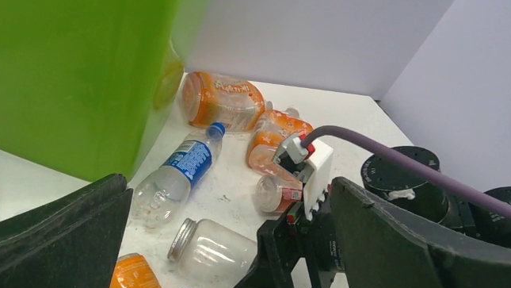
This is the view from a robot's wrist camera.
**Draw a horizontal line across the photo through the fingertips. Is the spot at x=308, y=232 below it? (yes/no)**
yes

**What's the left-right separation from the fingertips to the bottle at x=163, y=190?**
left by 9.3cm

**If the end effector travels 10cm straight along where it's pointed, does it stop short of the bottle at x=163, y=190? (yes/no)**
yes

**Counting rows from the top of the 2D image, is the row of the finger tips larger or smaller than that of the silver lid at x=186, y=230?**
smaller

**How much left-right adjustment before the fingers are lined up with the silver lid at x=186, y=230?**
left by 5.8cm

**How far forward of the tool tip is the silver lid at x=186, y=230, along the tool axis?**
9.3cm

